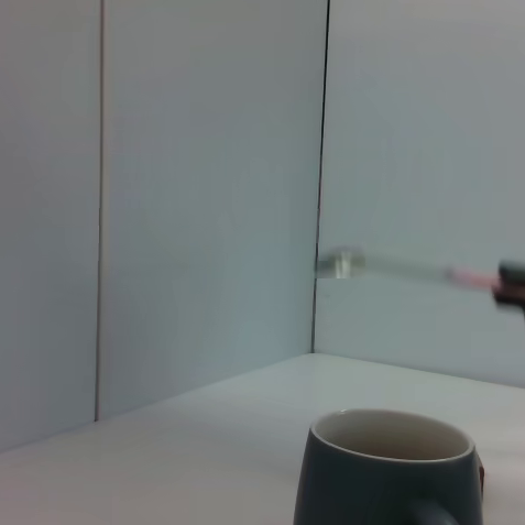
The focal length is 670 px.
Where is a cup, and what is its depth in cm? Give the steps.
Location: (381, 467)
Opposite edges: (303, 467), (478, 467)
Size in pixels = 478 − 303 = 175 px
Physical size ≈ 8.1 cm
Distance = focal length × physical size / size in pixels = 670 × 8.1 / 175 = 31.0 cm
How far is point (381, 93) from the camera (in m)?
0.88
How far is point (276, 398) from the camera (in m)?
0.71
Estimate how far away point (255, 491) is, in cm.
47.6
